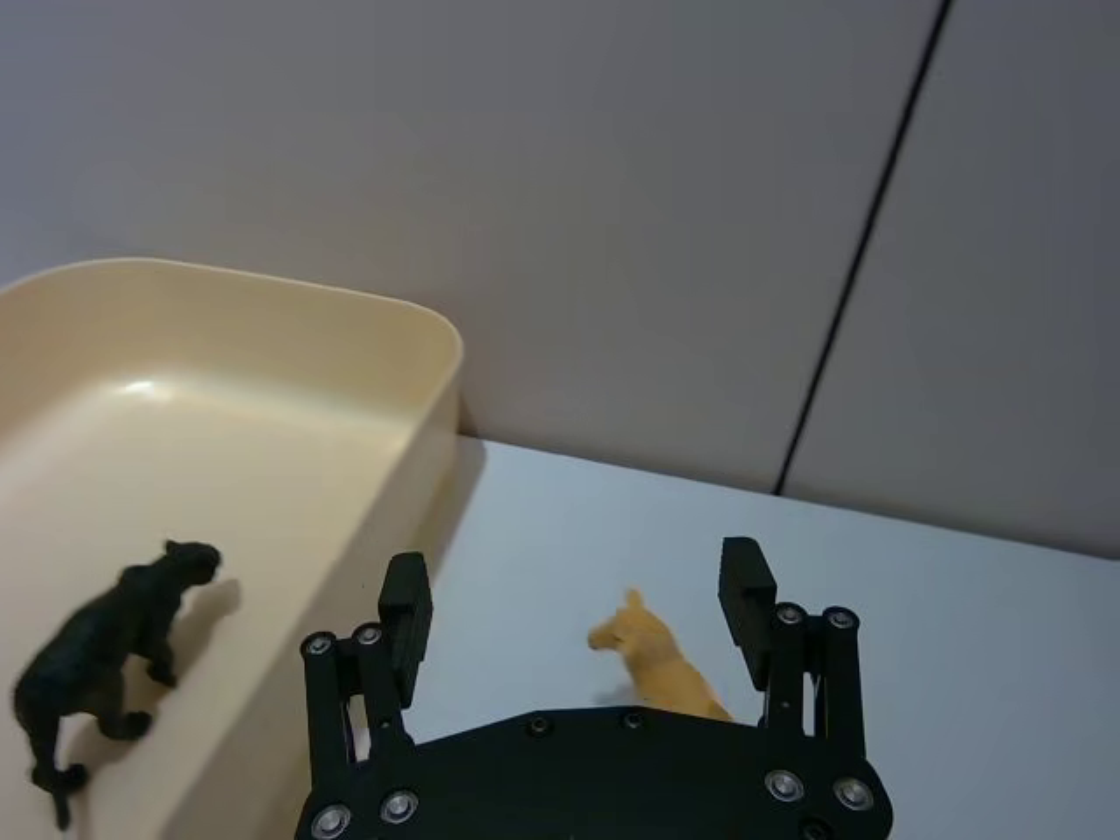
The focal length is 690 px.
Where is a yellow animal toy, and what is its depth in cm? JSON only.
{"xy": [660, 665], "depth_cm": 22.8}
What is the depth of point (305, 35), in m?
0.282
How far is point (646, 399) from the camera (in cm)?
35.4
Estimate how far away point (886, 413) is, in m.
0.321
